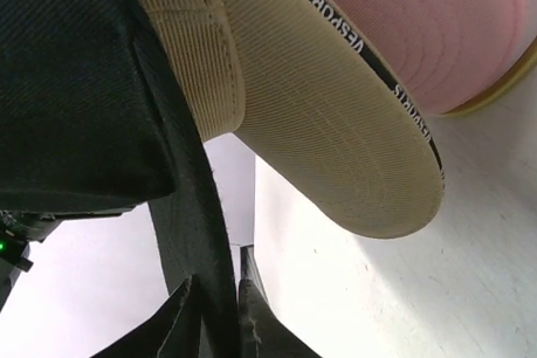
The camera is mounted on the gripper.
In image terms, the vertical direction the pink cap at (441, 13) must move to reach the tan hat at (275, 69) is down.
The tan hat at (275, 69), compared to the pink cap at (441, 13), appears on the left side in the image.
